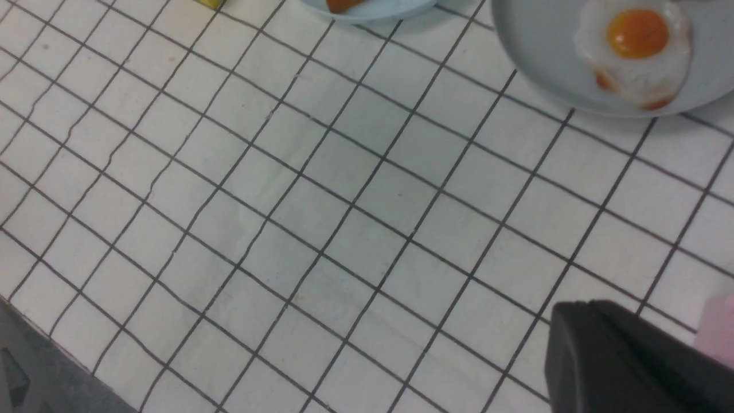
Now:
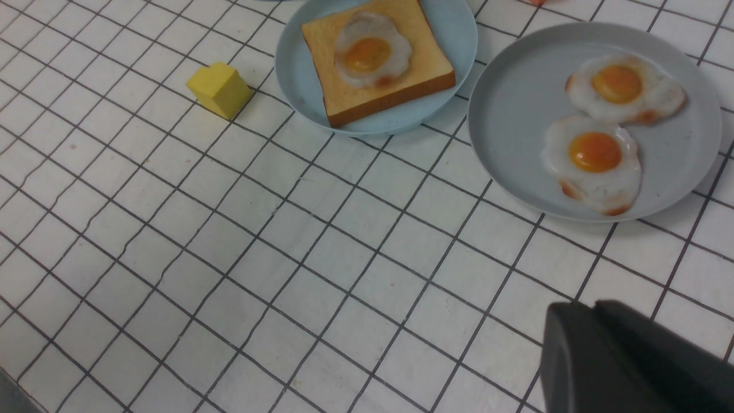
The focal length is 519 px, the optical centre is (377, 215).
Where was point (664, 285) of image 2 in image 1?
[703, 189]
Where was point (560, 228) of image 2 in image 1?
[591, 126]
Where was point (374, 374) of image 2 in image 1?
[379, 289]
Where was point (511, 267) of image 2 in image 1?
[533, 172]
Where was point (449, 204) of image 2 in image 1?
[465, 102]
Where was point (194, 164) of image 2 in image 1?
[178, 63]
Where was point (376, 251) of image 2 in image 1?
[382, 158]
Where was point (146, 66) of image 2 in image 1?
out of view
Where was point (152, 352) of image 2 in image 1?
[145, 269]
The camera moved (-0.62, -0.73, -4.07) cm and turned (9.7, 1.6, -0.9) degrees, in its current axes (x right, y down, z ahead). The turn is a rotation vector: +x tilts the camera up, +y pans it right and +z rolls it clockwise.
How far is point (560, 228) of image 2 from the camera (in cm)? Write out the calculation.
Same point in image 1: (591, 126)
Lens distortion: small
Corrected for the turn = (591, 126) rotated by (-9.7, -1.6, 0.9) degrees = (572, 218)
Disparity in x = 572 - 560 = 12 px
Pixels from centre = 572 - 377 = 195 px
Depth = (focal length * move right - pixels from centre * move ahead) / disparity = (519 * (-0.62) - 195 * (-4.07)) / 12 = (-321.78 - (-793.65)) / 12 = 471.87 / 12 = 39.3 cm
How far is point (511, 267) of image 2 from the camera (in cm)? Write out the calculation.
Same point in image 1: (533, 172)
Lens distortion: small
Corrected for the turn = (533, 172) rotated by (-9.7, -1.6, 0.9) degrees = (517, 262)
Disparity in x = 517 - 511 = 6 px, too small to triangulate
Depth ~ 39.0 cm
